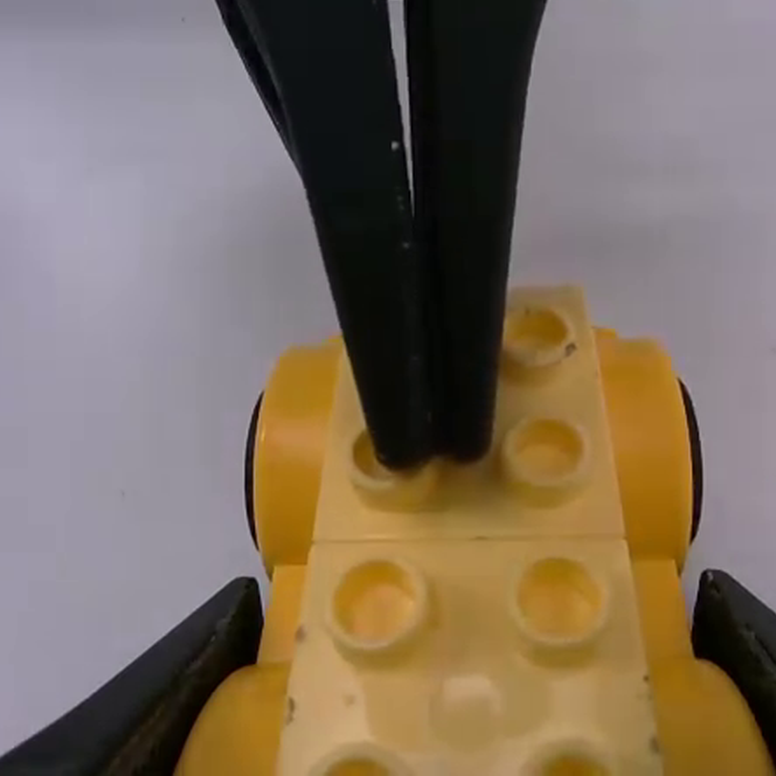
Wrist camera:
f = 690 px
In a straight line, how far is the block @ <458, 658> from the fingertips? Around 3.4 centimetres, I'd say.
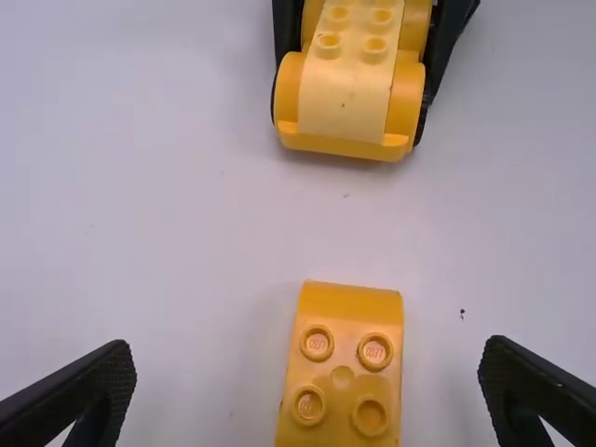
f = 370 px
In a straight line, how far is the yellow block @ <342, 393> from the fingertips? Around 1.3 centimetres, I'd say.
